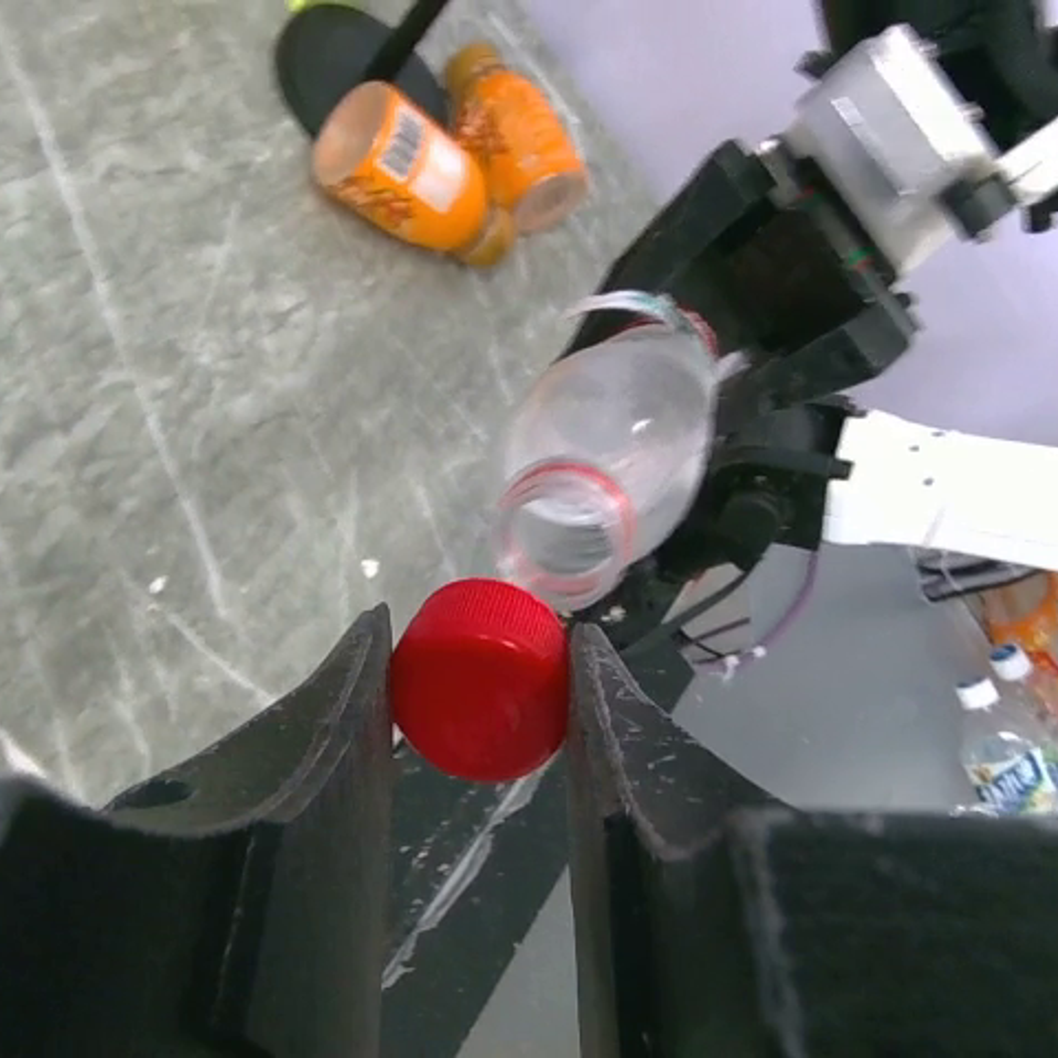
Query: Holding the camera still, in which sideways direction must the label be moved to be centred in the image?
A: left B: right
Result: A
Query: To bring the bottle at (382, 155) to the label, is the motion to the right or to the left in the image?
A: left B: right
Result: B
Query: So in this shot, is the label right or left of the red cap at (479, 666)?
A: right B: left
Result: A
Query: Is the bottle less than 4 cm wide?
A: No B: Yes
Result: A
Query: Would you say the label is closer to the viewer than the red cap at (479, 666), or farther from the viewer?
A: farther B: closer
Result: A
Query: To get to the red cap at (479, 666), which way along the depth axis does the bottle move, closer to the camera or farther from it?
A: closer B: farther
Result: A
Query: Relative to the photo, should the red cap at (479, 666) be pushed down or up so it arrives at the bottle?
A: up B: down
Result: A
